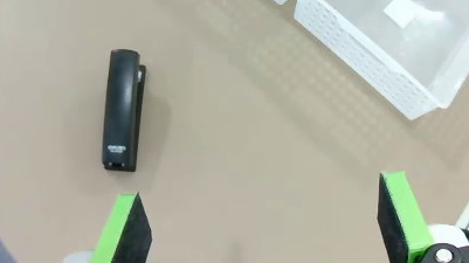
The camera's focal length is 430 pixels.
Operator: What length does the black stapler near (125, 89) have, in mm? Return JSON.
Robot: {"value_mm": 119}
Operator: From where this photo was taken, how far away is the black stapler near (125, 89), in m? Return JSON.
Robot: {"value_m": 0.402}
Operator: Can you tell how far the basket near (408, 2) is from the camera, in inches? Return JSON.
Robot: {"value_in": 21.7}
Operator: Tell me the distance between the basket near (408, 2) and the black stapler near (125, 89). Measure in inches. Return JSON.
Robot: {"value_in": 15.6}
